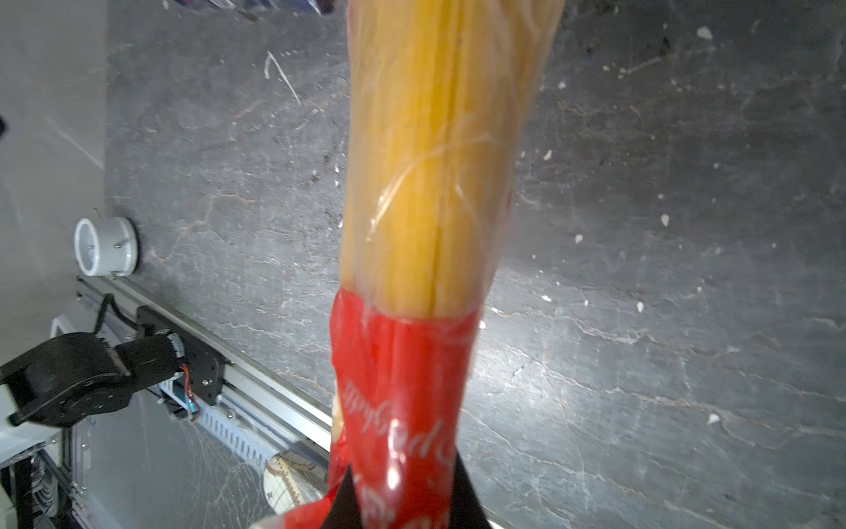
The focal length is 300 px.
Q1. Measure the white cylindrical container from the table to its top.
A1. I'd say 0.047 m.

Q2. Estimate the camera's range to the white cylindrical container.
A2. Maybe 0.425 m.

